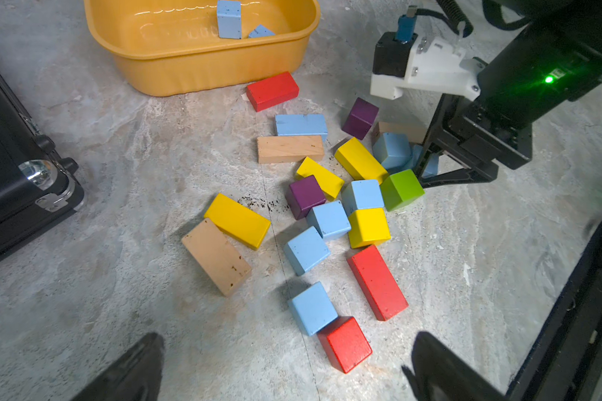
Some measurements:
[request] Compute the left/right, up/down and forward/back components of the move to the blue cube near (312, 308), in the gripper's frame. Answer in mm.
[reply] right by 21 mm, then down by 81 mm, then forward by 84 mm
